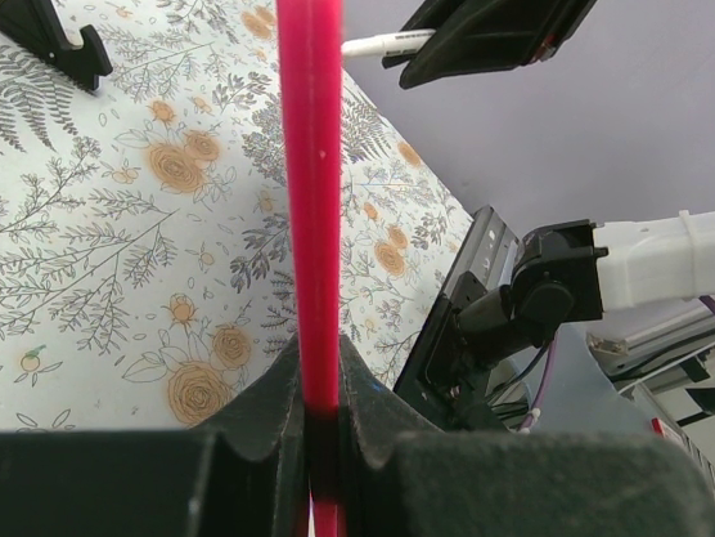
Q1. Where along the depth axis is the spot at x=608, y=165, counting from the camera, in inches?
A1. 25.9 in.

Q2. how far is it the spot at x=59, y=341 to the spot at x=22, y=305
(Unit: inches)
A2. 1.0 in.

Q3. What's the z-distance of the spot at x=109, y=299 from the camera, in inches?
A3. 10.7 in.

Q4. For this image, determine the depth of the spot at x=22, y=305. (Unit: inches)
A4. 9.4 in.

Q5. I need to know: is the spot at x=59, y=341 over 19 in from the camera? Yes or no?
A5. No.

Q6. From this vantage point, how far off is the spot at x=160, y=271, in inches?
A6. 12.0 in.

